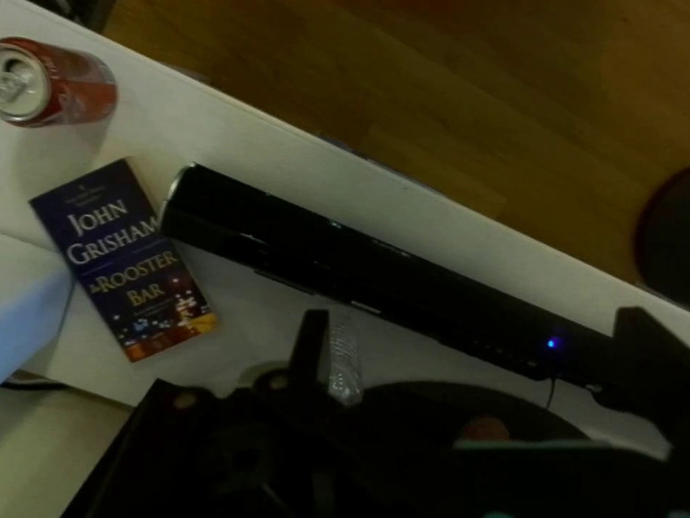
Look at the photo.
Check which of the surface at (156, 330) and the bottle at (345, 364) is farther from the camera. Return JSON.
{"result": "surface at (156, 330)"}
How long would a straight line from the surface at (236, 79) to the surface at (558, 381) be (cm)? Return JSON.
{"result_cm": 84.4}
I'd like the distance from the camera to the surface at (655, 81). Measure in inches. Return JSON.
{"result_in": 42.0}
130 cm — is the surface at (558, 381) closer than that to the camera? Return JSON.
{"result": true}
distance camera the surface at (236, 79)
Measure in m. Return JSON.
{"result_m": 1.088}
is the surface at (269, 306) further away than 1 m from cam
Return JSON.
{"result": false}
